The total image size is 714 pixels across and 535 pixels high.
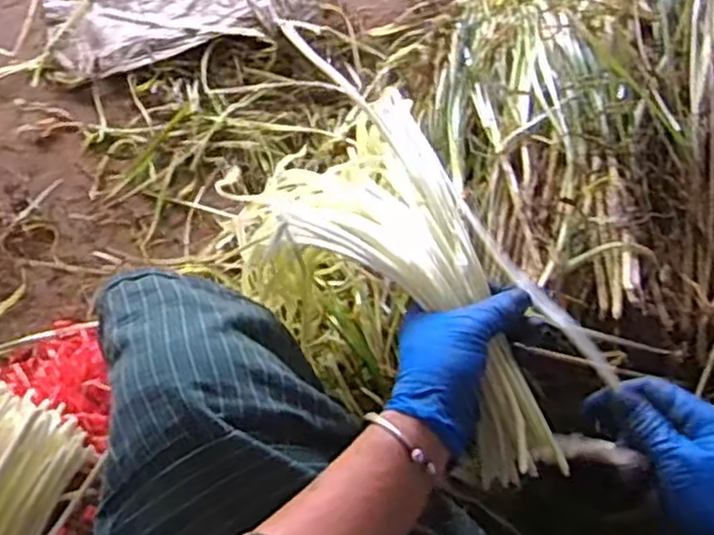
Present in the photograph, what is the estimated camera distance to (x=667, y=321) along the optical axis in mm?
594

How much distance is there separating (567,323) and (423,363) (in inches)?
3.93

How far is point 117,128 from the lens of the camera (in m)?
1.009

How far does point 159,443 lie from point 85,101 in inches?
28.55

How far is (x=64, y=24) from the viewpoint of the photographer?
107.4 cm

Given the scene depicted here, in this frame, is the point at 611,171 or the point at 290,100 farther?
the point at 290,100

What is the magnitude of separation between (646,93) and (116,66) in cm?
72.2

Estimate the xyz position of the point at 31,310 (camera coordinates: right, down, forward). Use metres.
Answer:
(-0.396, 0.053, 0.906)

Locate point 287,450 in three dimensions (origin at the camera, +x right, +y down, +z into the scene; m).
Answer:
(-0.043, 0.112, 0.453)

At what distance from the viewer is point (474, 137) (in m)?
0.754

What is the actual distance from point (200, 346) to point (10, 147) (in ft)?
2.246

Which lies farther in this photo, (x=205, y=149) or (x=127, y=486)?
(x=205, y=149)

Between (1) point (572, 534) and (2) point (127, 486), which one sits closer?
(2) point (127, 486)

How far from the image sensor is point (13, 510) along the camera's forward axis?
21.26 inches

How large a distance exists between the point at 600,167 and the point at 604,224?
0.056m

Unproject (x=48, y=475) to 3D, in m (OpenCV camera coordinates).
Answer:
(-0.231, 0.156, 0.556)

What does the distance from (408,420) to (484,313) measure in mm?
86

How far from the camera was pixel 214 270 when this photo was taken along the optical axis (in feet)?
3.052

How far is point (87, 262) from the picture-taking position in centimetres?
93.5

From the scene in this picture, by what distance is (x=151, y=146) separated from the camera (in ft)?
3.269

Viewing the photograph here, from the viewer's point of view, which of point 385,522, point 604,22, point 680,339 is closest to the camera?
point 385,522

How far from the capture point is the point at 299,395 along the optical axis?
0.487 meters

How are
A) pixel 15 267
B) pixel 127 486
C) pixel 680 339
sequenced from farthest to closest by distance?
pixel 15 267 > pixel 680 339 > pixel 127 486
